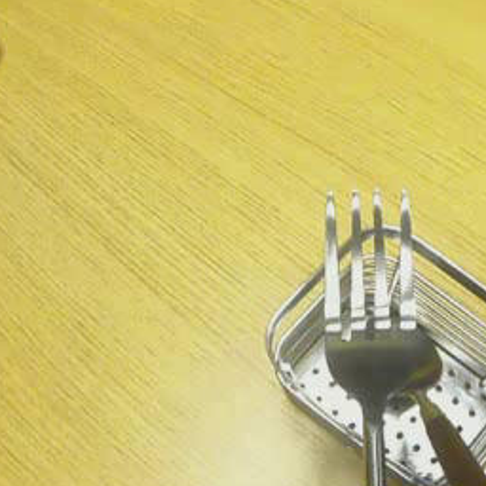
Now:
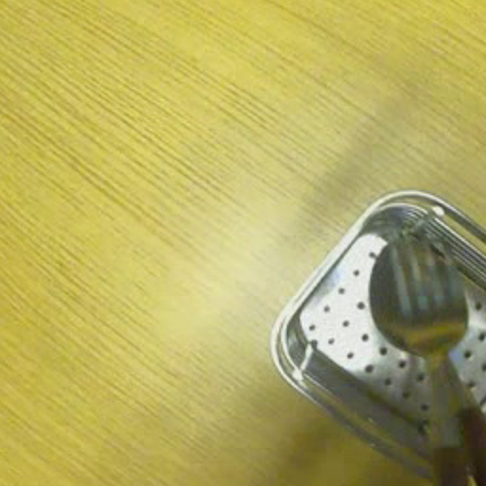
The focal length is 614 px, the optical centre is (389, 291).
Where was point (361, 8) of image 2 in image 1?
[356, 134]
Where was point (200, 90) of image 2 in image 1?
[219, 192]
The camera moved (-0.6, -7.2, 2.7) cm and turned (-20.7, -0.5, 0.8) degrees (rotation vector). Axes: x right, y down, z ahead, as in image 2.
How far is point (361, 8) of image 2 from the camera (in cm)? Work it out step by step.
Match in image 1: (356, 134)
Lens distortion: too large to triangulate
Estimated depth ≈ 28.8 cm
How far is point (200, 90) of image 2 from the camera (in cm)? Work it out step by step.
Match in image 1: (219, 192)
Lens distortion: too large to triangulate
Estimated depth ≈ 28.1 cm
